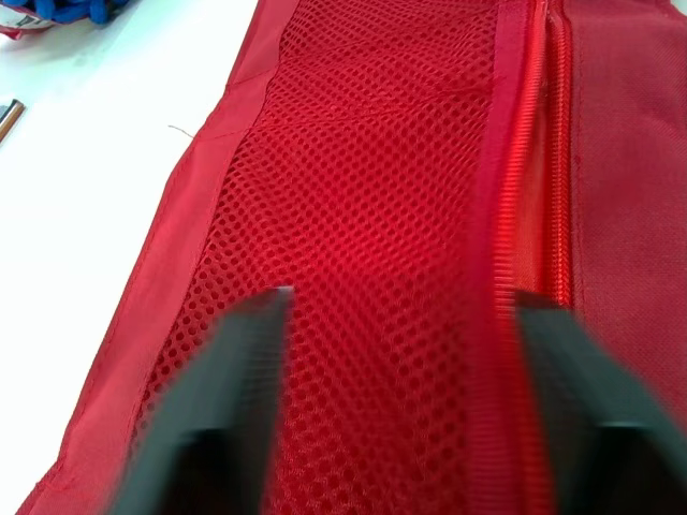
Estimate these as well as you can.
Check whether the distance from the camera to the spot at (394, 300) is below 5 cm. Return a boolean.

false

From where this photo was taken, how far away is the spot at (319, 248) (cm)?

Its depth is about 13.1 cm.

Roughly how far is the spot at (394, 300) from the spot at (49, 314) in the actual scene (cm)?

13.9 cm

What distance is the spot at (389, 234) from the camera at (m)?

About 0.126 m.

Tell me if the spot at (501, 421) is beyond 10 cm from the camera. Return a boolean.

false

